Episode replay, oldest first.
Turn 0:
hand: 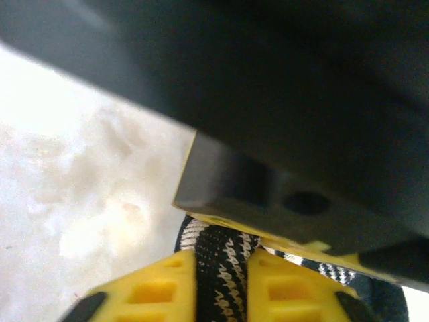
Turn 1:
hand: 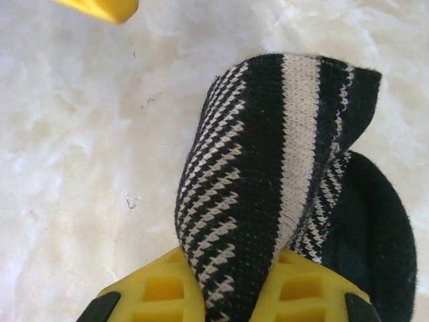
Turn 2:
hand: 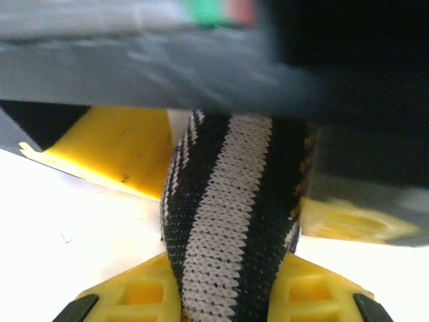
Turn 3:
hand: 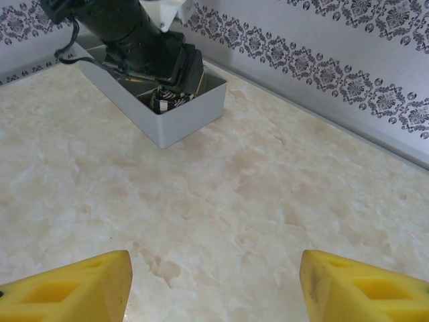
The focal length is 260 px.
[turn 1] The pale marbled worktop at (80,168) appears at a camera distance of 12.9 centimeters.
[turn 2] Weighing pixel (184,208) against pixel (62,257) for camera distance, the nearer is pixel (184,208).
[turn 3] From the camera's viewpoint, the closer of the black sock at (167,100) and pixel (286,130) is the black sock at (167,100).
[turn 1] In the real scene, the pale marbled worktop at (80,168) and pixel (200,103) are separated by 7.0 centimeters, point to point.
